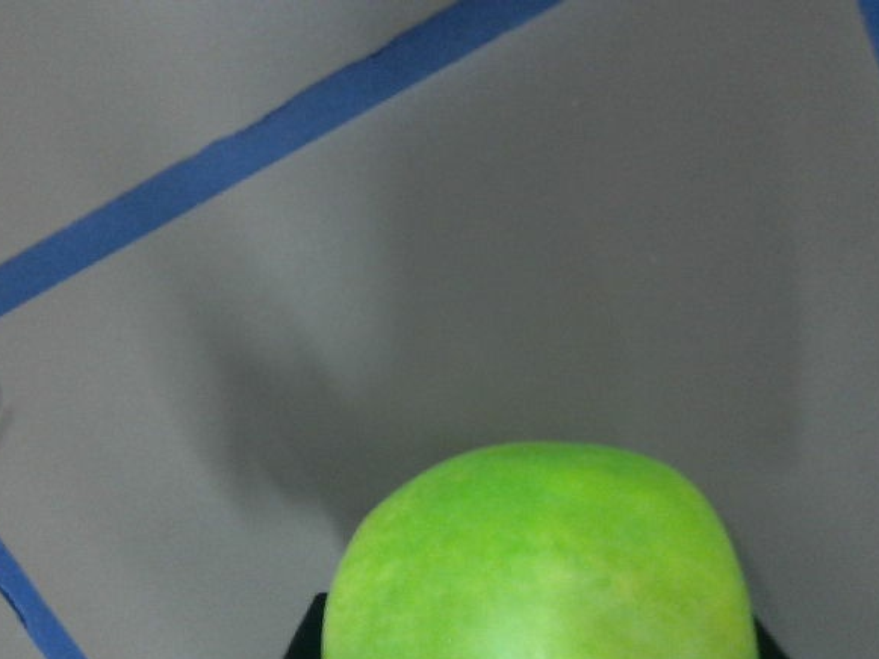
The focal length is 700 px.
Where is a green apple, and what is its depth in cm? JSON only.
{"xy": [539, 582], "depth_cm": 11.5}
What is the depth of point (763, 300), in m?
0.153
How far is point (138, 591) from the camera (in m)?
0.176
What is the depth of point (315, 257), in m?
0.154
